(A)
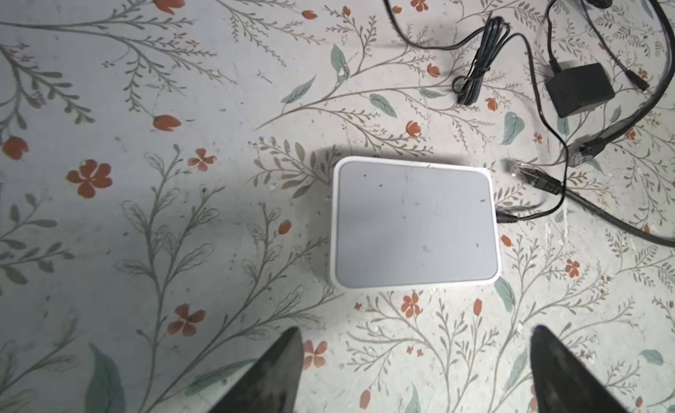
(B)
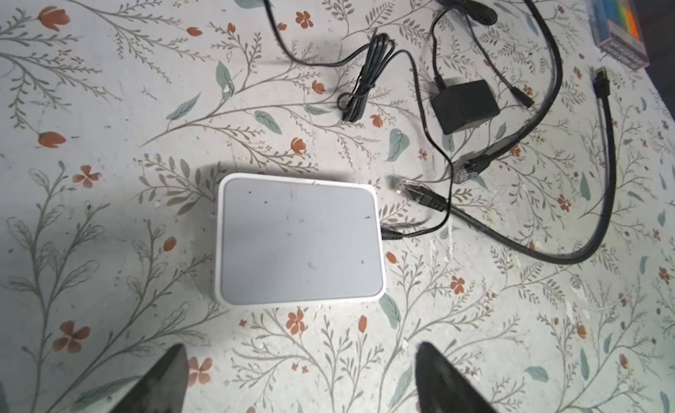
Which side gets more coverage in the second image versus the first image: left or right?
right
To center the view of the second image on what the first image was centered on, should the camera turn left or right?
left
